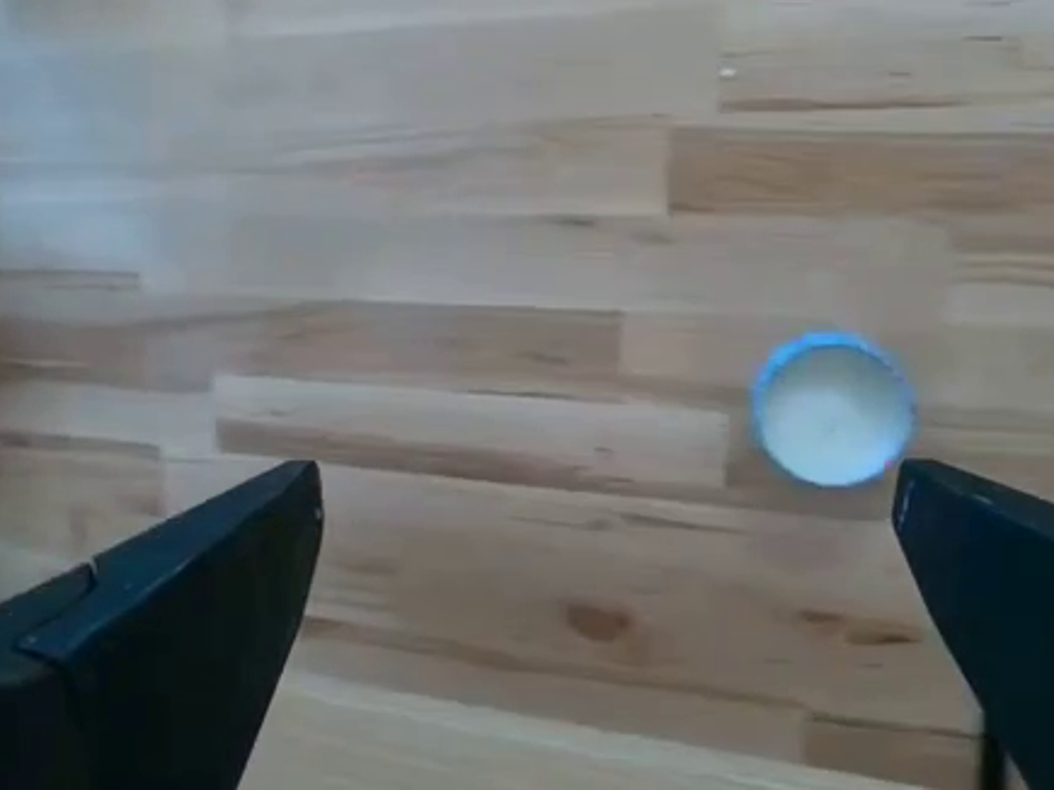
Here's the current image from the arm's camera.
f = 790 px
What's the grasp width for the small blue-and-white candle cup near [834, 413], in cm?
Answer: Roughly 6.2 centimeters.
